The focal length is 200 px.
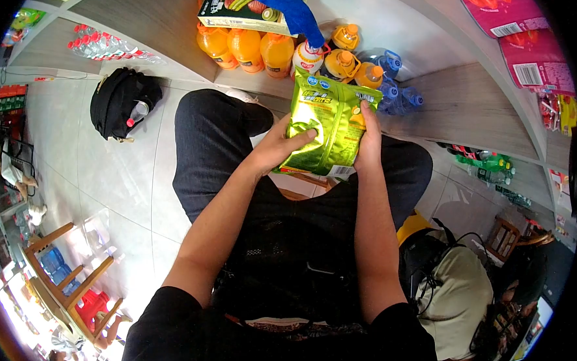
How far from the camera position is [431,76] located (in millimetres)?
479

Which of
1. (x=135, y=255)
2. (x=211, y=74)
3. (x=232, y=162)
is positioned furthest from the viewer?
(x=135, y=255)

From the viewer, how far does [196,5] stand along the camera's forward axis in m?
0.320

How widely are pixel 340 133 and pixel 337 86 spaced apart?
0.258ft

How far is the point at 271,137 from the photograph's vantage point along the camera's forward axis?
1.069 ft

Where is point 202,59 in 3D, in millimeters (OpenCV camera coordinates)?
(-273, -388, 513)

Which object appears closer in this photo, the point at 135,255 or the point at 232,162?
the point at 232,162

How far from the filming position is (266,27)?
338 mm

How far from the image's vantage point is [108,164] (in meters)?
0.724

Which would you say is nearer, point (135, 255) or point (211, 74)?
point (211, 74)

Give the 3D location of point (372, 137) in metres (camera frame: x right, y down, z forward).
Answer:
(0.139, -0.069, 0.306)

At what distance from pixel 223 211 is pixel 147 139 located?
784mm

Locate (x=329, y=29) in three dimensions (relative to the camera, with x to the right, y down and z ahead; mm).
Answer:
(135, -474, 494)

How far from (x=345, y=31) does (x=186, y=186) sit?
21.52 inches

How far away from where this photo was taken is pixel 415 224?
0.828 meters

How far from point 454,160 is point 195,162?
120.1 cm

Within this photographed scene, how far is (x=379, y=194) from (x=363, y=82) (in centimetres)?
34.1

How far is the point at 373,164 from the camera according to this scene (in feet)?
1.067

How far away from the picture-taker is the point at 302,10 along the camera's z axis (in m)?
0.285

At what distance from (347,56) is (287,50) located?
161mm

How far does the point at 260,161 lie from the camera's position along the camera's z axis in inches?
12.61

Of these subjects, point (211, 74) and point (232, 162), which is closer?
point (232, 162)

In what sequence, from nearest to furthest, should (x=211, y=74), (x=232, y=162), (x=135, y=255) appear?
(x=232, y=162) → (x=211, y=74) → (x=135, y=255)
